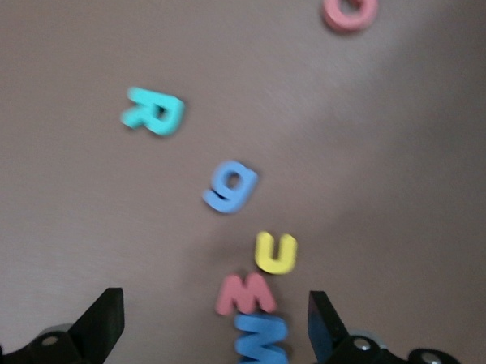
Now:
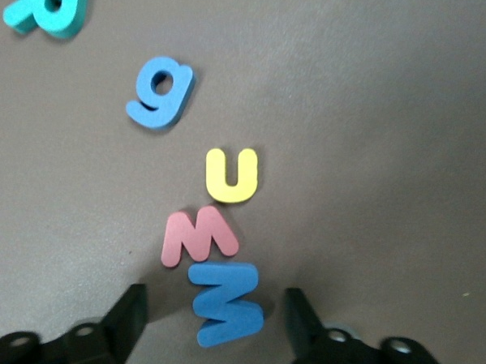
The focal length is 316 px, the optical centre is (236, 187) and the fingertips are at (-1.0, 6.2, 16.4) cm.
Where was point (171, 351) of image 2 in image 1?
out of view
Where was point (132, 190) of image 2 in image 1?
[200, 255]
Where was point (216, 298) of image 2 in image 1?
[253, 342]
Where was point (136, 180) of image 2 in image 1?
[205, 248]
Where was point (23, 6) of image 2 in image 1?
[137, 112]
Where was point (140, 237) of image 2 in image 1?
[201, 289]
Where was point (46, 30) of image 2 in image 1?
[152, 131]
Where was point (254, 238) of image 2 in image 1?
[287, 301]
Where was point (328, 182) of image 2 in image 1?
[347, 265]
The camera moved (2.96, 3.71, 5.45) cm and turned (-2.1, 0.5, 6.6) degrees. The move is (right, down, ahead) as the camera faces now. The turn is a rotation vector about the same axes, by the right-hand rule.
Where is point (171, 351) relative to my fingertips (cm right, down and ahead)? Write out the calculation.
Match in image 1: out of view, so can't triangulate
Depth ≈ 15.1 cm
Right of the camera = (x - centre x) × depth / focal length = (171 - 236) × 15.1 / 316 = -3.1 cm
Down from the camera = (y - centre y) × depth / focal length = (351 - 187) × 15.1 / 316 = 7.8 cm
Offset = (right, down, depth) - fingertips = (-3.1, 7.8, 15.1) - (-1.0, 6.2, 16.4) = (-2.1, 1.6, -1.3) cm
Between the fingers? maybe
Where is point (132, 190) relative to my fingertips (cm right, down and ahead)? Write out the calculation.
Match in image 1: (200, 255)
Lens distortion: small
With the camera's turn undone = (200, 255) rotated by (2.1, -0.5, -6.6) degrees = (205, 247)
Parallax in x = 205 - 132 = 73 px
Pixels from centre = 205 - 236 = -31 px
Depth = (focal length × move right - pixels from centre × move ahead) / parallax = (316 × 2.96 - (-31) × 5.45) / 73 = (935.36 - (-168.95)) / 73 = 1104.31 / 73 = 15.1 cm
Right of the camera = (x - centre x) × depth / focal length = (132 - 236) × 15.1 / 316 = -5.0 cm
Down from the camera = (y - centre y) × depth / focal length = (190 - 187) × 15.1 / 316 = 0.1 cm
Offset = (right, down, depth) - fingertips = (-5.0, 0.1, 15.1) - (-1.0, 6.2, 16.4) = (-4.0, -6.1, -1.3) cm
Between the fingers? no
